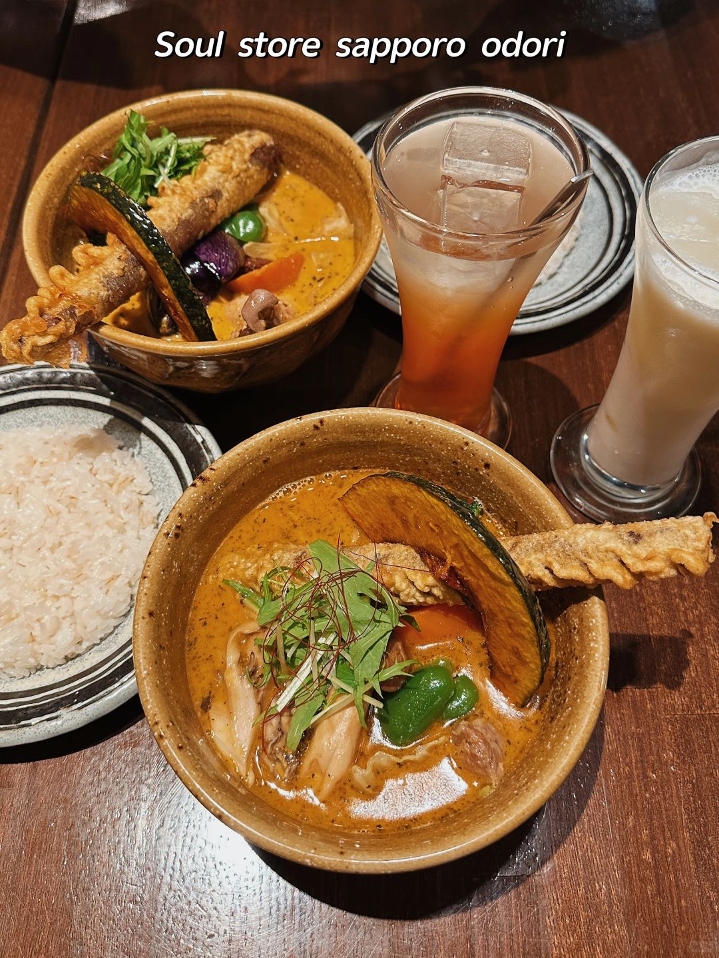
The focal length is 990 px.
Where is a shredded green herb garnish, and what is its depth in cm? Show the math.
Location: (324, 637)
Edge pixels: (293, 750), (326, 543)
Apparent span = √((326 - 293)² + (750 - 543)²) = 210 px
True span ≈ 8.1 cm
Distance from the camera = focal length · true span / apparent span = 990 · 8.1 / 210 = 38.2 cm
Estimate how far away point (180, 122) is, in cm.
55.4
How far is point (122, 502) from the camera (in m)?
0.469
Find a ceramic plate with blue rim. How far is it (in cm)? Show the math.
Location: (584, 257)
Edge pixels: (363, 285), (633, 225)
Apparent span = √((633 - 363)² + (285 - 225)²) = 277 px
True span ≈ 15.2 cm
Distance from the camera = focal length · true span / apparent span = 990 · 15.2 / 277 = 54.3 cm
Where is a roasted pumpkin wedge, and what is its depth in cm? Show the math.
Location: (462, 570)
Edge pixels: (381, 476), (544, 668)
Apparent span = √((544 - 381)² + (668 - 476)²) = 252 px
True span ≈ 9.4 cm
Distance from the camera = focal length · true span / apparent span = 990 · 9.4 / 252 = 36.9 cm
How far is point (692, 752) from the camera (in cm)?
42.1
